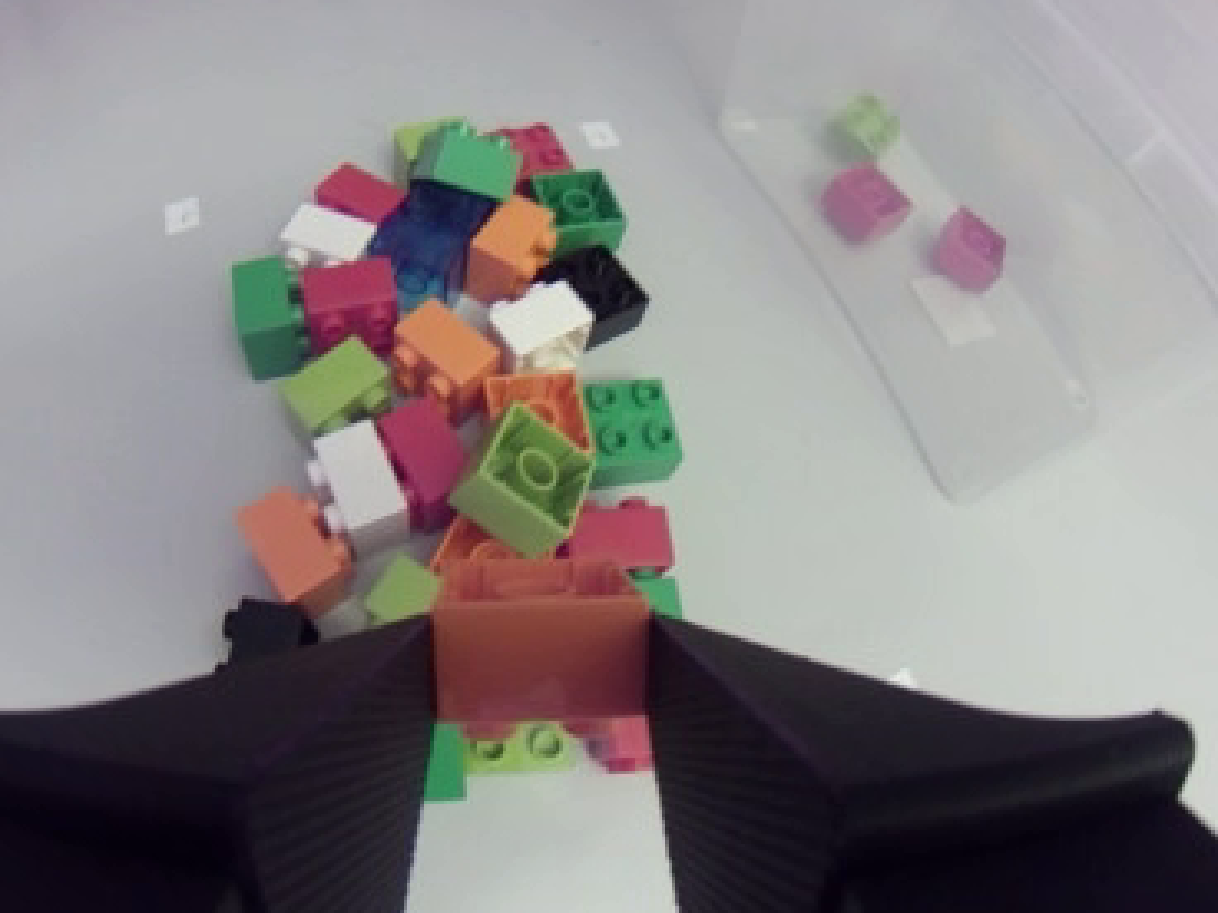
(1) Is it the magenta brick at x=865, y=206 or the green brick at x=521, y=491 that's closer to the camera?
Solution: the green brick
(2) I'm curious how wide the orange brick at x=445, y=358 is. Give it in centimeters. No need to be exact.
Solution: around 3 centimeters
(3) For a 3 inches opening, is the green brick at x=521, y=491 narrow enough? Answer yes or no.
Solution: yes
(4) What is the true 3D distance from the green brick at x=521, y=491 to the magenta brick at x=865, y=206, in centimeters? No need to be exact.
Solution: around 19 centimeters
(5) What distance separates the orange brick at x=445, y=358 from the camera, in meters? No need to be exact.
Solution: around 0.24 meters
